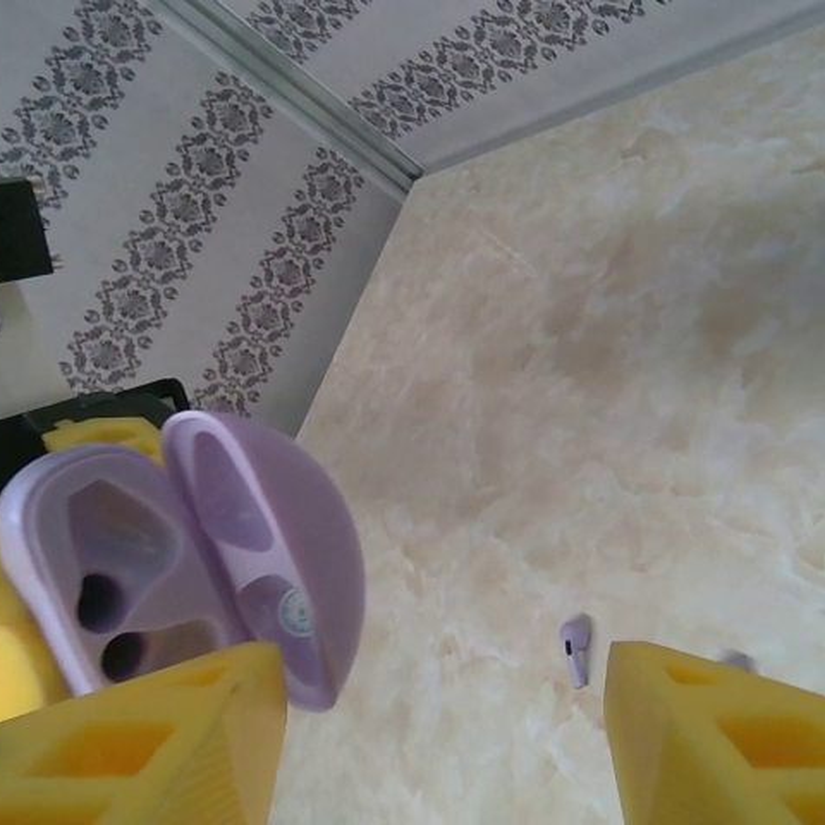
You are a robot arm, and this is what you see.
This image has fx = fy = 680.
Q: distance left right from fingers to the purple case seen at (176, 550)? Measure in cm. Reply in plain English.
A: The lateral offset of the purple case seen at (176, 550) from the gripper fingertips is 4.1 cm to the left.
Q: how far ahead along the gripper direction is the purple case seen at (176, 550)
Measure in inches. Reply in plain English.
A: Along the tool axis, the purple case seen at (176, 550) sits beyond the tool tip by 0.6 in.
